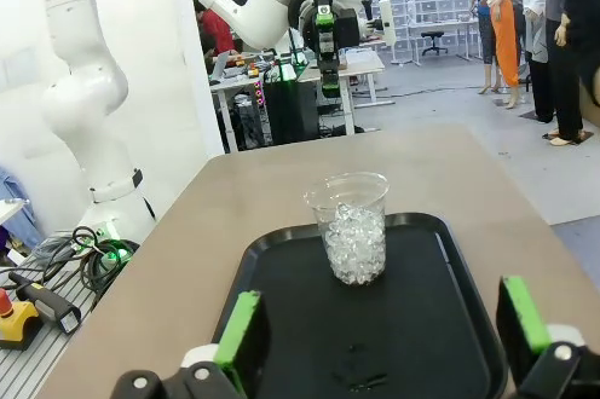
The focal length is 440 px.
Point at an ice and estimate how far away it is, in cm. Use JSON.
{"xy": [355, 238], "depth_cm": 43.0}
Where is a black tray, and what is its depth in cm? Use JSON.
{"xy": [416, 327], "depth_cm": 37.4}
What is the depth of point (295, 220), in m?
0.627
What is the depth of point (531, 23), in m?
3.317
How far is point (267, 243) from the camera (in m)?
0.557
